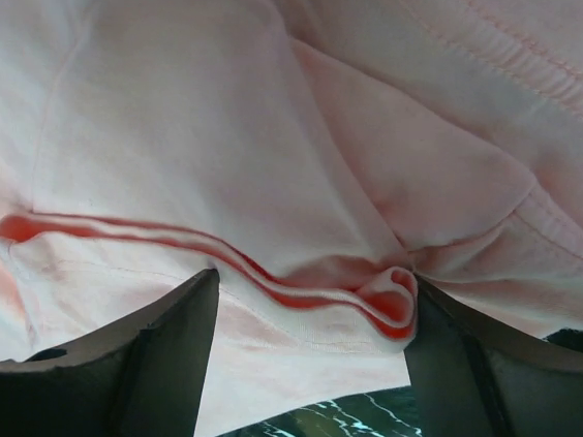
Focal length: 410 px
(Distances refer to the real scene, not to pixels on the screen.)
distance pixel <82, 116> to pixel <485, 33>: 5 inches.
line length pixel <404, 436> to pixel <439, 11>: 10 inches.
d(pixel <302, 59>, pixel <29, 135>): 4 inches.
depth of pixel <302, 59>: 4 inches.
lens-to-pixel <439, 11> distance: 4 inches.
measured depth of pixel <485, 33>: 4 inches.
